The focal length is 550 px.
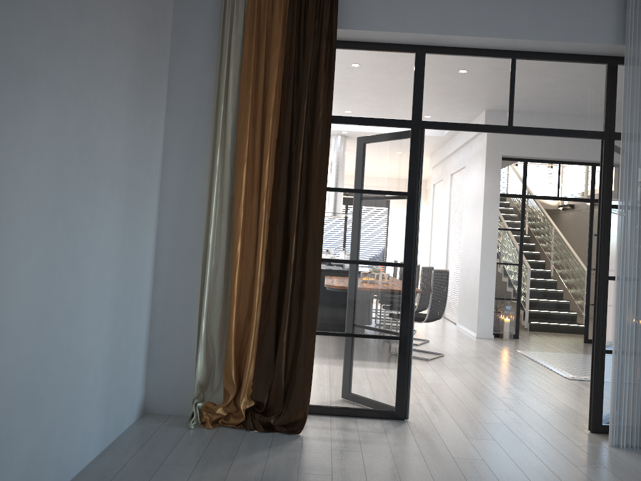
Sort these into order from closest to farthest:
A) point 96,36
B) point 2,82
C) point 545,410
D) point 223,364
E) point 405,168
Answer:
point 2,82, point 96,36, point 223,364, point 405,168, point 545,410

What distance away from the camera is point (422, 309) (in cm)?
746

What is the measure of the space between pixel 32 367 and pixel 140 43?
1930 millimetres

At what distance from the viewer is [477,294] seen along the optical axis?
26.9ft

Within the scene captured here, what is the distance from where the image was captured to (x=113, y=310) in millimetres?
3098

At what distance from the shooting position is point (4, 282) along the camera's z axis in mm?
2024

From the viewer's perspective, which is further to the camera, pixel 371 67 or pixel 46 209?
pixel 371 67

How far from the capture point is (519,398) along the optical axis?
4.78 metres

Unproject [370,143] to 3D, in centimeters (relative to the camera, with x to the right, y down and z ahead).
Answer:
(36, -60, 403)

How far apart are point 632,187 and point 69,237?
137 inches

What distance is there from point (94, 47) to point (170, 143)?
121 cm

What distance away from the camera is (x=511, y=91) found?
4022 millimetres

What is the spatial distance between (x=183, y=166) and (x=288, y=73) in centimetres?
96

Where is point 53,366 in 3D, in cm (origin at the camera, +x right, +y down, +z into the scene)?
(-117, 62, 244)

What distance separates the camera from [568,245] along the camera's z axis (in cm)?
1010

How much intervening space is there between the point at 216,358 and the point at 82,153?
66.8 inches

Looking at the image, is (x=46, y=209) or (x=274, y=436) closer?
(x=46, y=209)

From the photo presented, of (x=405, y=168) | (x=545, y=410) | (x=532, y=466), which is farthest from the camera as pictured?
(x=545, y=410)

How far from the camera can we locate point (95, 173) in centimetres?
275

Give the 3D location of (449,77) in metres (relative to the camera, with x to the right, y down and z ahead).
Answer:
(0.94, -1.08, 4.04)

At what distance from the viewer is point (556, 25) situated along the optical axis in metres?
3.82

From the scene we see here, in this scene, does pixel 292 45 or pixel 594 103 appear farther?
pixel 594 103

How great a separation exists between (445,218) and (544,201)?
14.7 feet
